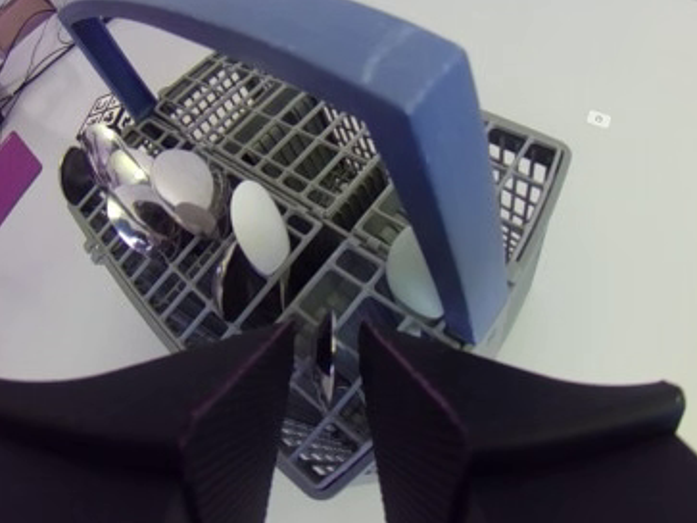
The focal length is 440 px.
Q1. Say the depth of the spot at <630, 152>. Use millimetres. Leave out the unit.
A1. 262

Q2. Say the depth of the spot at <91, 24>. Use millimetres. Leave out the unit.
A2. 160

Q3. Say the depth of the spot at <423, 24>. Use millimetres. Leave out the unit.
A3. 386

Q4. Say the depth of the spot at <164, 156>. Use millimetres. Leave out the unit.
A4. 149

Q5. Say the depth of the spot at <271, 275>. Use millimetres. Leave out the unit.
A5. 143

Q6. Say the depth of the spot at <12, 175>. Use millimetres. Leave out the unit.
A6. 505

